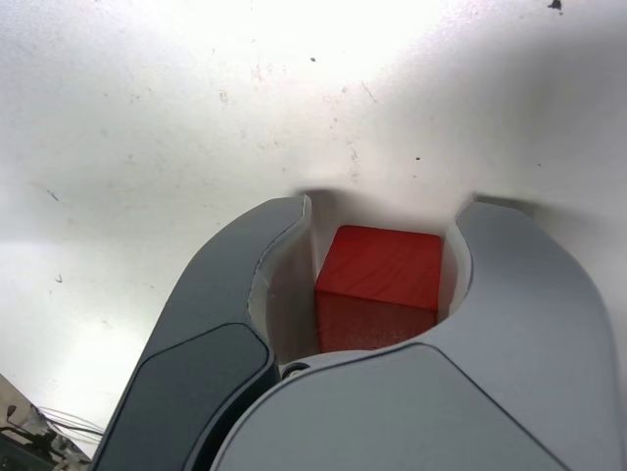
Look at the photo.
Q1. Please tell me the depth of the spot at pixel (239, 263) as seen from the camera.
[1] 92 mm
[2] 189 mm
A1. 1

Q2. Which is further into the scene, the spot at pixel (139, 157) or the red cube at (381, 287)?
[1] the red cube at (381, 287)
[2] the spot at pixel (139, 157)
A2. 2

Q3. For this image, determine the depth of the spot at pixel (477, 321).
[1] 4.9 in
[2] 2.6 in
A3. 2

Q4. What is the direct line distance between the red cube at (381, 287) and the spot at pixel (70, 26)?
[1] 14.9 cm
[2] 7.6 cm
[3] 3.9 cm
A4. 1

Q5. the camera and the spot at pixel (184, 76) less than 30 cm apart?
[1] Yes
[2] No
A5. 1

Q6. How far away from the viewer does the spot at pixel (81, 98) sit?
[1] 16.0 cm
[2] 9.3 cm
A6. 1

